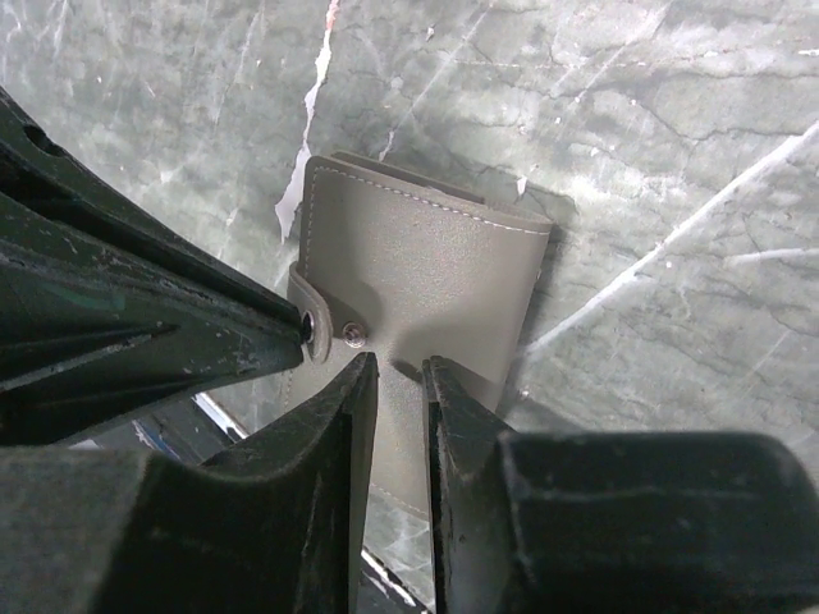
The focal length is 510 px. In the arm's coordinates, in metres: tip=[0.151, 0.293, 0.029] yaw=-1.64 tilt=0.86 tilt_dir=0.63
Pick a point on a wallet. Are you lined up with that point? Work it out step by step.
Wallet: at (413, 271)
Where the gripper would land if lowered straight down: (413, 358)
Error right in the picture: about 0.001 m
Error up in the picture: about 0.026 m
Picture right, in the arm's axes = (cos(yaw), sin(yaw)) = (cos(-1.64), sin(-1.64)) = (-0.069, -0.998)
Picture up, in the arm's axes = (-sin(yaw), cos(yaw)) = (0.998, -0.069)
Move = error right * picture right + error up * picture up = 0.001 * (-0.069, -0.998) + 0.026 * (0.998, -0.069) = (0.026, -0.003) m
Goal = tip + move = (0.151, 0.293) + (0.026, -0.003) = (0.177, 0.290) m
Distance to move = sqrt(0.026^2 + (-0.003)^2) = 0.026 m
Lined up (within 0.02 m)? 0.026 >= 0.02, so no
